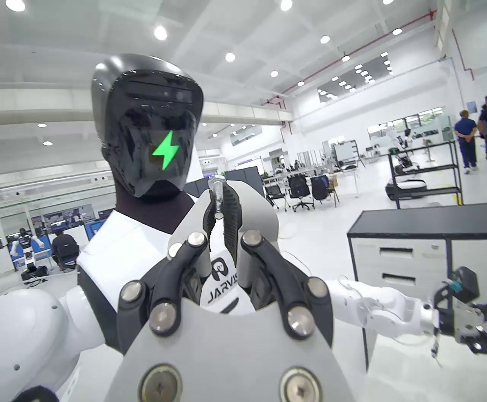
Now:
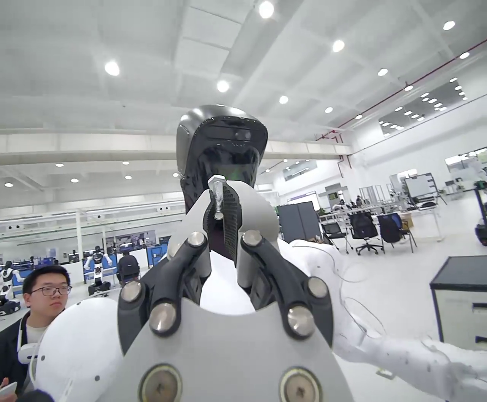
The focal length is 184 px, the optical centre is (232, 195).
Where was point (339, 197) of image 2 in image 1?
[280, 161]
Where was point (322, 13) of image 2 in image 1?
out of view
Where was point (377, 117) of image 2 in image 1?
[316, 86]
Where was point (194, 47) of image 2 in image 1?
out of view
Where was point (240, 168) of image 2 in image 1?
[175, 134]
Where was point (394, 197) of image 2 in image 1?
[325, 161]
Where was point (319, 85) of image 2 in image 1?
[265, 44]
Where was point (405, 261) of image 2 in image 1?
[331, 214]
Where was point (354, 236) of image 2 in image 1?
[291, 196]
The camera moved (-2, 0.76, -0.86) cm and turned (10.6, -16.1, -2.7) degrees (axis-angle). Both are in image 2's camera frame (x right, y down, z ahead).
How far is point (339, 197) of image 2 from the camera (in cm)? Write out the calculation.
Same point in image 1: (280, 161)
Lens distortion: small
Corrected for the turn = (280, 161) rotated by (-10.6, 16.1, 2.7) degrees = (341, 197)
Shift in x = 341 - 339 = 2 px, too small to triangulate
Estimated depth: about 610.6 cm
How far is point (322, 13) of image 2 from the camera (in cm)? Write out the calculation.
Same point in image 1: out of view, so can't triangulate
Estimated depth: about 300.5 cm
